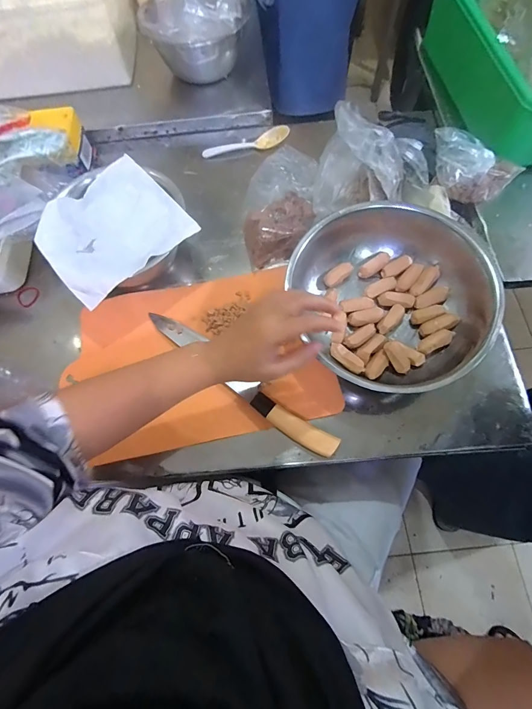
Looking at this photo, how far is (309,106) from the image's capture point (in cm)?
102.0

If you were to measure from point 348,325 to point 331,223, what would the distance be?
0.143 meters

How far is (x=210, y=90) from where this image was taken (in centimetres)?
65.7

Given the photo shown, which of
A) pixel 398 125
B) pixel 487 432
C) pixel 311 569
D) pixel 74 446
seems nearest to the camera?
pixel 311 569

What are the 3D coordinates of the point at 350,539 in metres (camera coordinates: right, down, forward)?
(0.127, 0.279, 0.509)

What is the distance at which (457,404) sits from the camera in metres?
0.452

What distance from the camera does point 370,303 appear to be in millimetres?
480

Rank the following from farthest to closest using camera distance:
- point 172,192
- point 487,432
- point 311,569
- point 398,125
point 398,125
point 172,192
point 487,432
point 311,569

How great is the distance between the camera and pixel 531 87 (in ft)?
1.403

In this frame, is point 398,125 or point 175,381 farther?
point 398,125

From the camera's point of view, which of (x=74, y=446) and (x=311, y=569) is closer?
(x=311, y=569)

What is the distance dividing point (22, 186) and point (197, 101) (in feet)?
1.286

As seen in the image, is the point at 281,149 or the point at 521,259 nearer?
the point at 521,259

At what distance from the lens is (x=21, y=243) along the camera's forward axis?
1.653 ft

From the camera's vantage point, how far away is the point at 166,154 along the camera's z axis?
0.648 m

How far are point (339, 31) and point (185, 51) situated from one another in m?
0.524

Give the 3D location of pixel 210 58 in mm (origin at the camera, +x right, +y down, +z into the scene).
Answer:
(-100, -530, 605)

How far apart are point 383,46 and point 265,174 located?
59.92 inches

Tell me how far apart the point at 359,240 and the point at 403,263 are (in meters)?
0.073

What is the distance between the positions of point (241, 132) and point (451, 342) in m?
0.529

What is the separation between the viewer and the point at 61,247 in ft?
1.486

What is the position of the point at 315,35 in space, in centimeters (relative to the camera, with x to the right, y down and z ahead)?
(12.7, -81.4, 86.1)

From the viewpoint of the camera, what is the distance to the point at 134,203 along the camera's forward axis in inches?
19.17
